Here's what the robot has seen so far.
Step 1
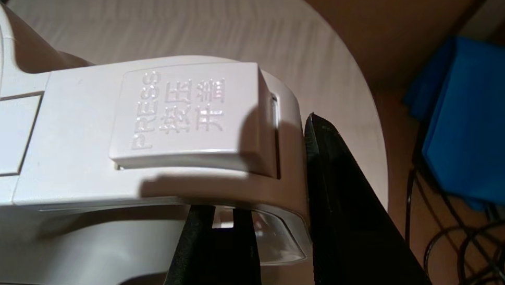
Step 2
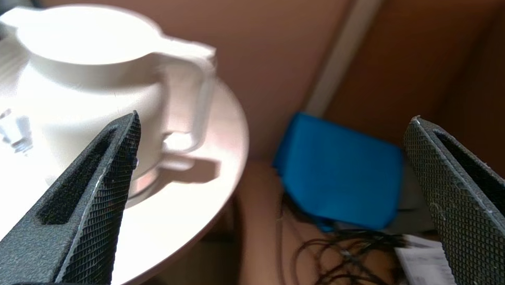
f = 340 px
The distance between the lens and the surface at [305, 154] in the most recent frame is 77.9 centimetres.
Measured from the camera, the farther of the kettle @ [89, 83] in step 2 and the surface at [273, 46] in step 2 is the surface at [273, 46] in step 2.
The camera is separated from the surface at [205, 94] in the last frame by 33.2 centimetres.
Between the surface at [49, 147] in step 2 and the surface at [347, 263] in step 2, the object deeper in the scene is the surface at [347, 263] in step 2.
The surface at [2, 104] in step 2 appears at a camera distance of 48.5 centimetres.
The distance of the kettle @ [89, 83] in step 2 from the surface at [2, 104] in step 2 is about 31.9 centimetres.
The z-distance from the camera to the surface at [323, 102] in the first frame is 34.6 centimetres.
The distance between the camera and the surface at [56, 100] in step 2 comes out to 27.2 centimetres.
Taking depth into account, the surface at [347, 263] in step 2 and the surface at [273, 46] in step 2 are 50.7 centimetres apart.
